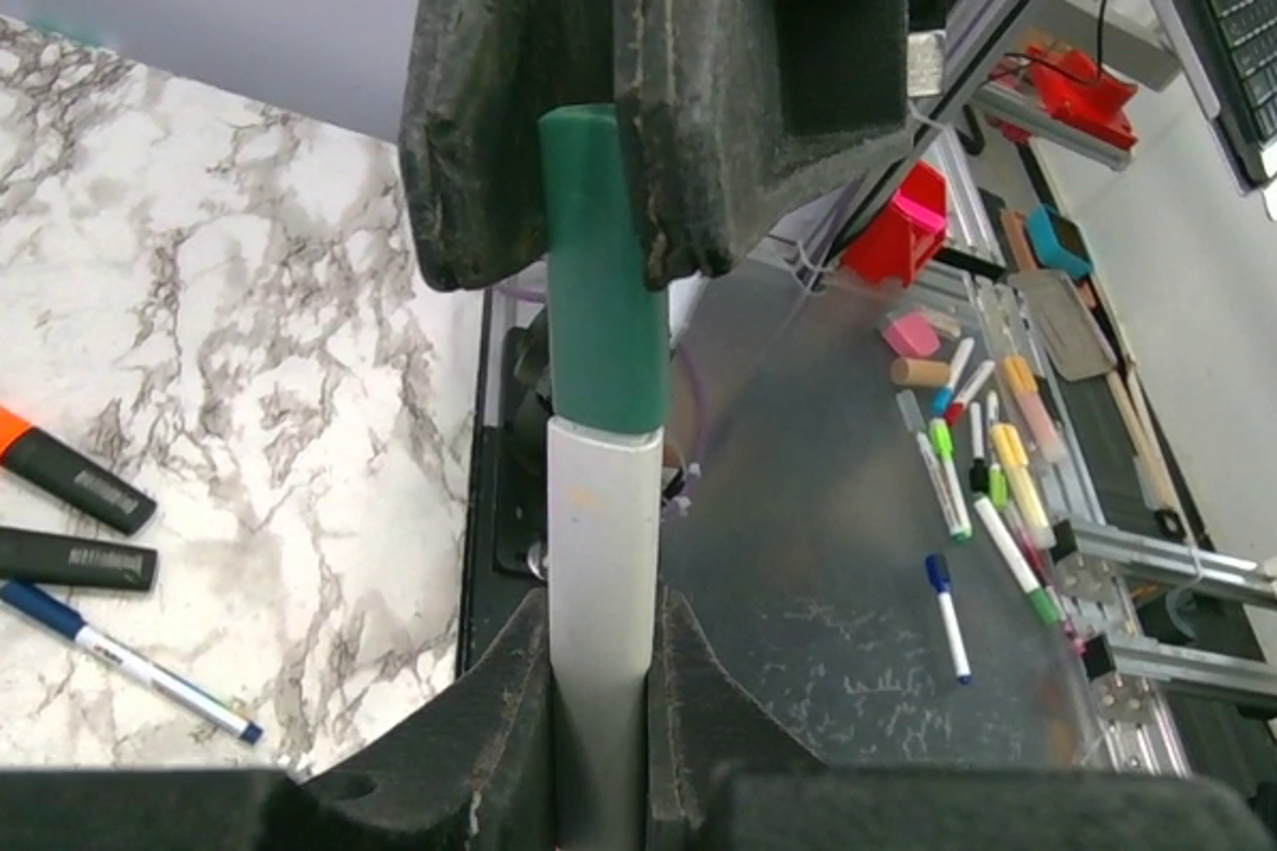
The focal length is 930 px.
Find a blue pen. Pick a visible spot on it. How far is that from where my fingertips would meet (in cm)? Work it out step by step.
Where the fingertips would meet: pixel (607, 609), depth ≈ 14.9 cm
Blue pen: pixel (18, 593), depth ≈ 44.5 cm
Forward = object depth − fingertip depth = 44.5 − 14.9 = 29.6 cm
Right of the fingertips ≈ -30.0 cm
Down from the fingertips ≈ 3.0 cm
Straight-line distance = √(forward² + right² + down²) = √(29.6² + (-30.0)² + 3.0²) = 42.3 cm
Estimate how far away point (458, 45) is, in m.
0.077
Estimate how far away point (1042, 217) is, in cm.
299.5
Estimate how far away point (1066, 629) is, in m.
0.762
